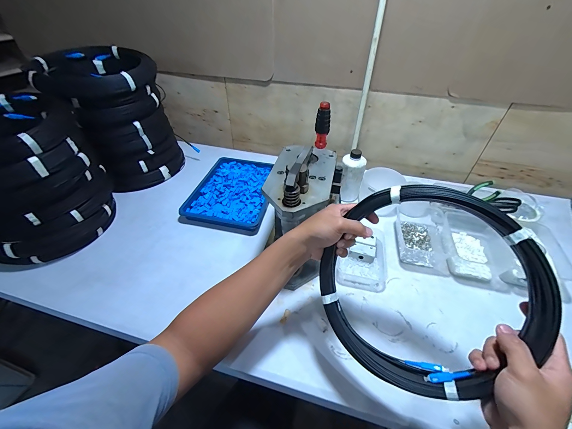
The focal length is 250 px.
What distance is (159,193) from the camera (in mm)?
812

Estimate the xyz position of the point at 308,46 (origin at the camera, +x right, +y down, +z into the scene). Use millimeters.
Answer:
(72, -547, 814)

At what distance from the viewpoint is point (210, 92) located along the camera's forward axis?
39.20 inches

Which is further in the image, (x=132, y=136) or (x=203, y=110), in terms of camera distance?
(x=203, y=110)

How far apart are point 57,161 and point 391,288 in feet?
2.525

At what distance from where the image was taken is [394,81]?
84.0 cm

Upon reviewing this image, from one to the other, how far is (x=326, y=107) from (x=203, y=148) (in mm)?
627

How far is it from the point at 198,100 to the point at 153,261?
725 millimetres

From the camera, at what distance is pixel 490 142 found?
88.3 cm

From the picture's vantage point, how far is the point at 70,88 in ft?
2.007

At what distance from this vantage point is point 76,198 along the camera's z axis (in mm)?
568

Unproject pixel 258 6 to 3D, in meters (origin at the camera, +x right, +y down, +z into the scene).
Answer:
(-0.102, -0.766, 0.919)

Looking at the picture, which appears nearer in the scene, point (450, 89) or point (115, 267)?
point (115, 267)

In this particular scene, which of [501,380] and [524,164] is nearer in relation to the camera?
[501,380]

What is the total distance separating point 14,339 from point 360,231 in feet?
5.440

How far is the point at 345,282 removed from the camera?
58.9 centimetres

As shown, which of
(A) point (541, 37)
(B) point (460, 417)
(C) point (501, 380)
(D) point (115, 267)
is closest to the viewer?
(C) point (501, 380)

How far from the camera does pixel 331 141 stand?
1017 millimetres

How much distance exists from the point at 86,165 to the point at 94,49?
0.383 m

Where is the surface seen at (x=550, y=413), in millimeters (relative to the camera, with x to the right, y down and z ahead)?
(261, 196, 246)

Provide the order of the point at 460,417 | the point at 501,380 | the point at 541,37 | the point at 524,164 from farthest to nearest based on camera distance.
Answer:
the point at 524,164 → the point at 541,37 → the point at 460,417 → the point at 501,380

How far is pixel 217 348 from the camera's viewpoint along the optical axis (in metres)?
0.351

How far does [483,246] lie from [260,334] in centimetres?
60.8
